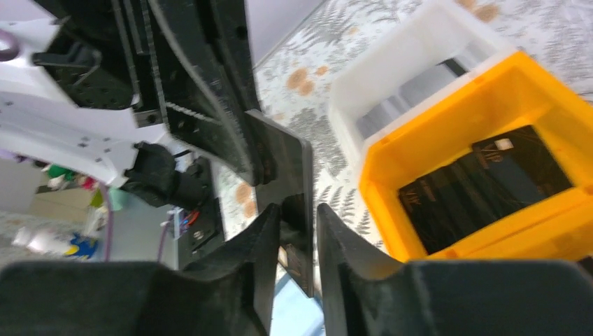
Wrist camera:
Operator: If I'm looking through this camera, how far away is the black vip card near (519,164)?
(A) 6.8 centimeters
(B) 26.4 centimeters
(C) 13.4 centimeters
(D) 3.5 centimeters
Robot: (B) 26.4 centimeters
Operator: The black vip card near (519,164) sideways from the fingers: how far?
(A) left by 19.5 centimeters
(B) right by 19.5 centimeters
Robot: (B) right by 19.5 centimeters
